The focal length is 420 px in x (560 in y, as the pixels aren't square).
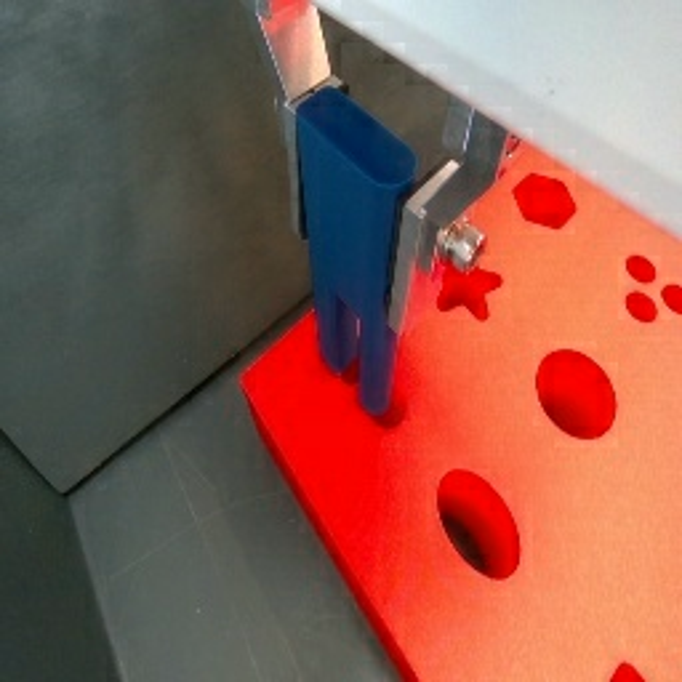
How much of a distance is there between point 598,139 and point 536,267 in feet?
0.577

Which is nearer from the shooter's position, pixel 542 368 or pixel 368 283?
pixel 368 283

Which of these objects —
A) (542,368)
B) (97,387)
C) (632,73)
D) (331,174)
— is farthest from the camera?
(97,387)

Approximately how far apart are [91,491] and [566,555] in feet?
0.789

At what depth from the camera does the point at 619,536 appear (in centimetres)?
16.5

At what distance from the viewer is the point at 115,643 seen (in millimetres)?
203

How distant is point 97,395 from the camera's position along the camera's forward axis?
0.231 meters

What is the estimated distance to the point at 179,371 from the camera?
249 mm

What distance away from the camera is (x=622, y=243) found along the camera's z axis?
0.746 ft

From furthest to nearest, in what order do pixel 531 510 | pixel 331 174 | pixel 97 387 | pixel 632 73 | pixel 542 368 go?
pixel 97 387, pixel 542 368, pixel 531 510, pixel 331 174, pixel 632 73

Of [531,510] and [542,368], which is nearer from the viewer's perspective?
[531,510]

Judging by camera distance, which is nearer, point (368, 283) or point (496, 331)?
point (368, 283)

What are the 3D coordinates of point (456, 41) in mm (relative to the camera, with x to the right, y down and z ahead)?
(22, -40, 73)

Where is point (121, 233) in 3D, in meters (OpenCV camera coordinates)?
(-0.115, -0.045, 0.226)

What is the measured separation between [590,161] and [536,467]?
0.455 ft

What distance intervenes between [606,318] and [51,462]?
297 mm

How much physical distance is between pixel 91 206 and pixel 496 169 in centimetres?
20.6

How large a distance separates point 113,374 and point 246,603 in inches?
4.70

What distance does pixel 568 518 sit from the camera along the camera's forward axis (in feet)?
0.556

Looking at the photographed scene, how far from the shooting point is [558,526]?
6.62 inches

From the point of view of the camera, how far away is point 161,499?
232 millimetres

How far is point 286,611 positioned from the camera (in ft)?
0.675

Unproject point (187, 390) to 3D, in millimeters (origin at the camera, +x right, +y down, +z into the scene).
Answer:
(-88, 21, 252)
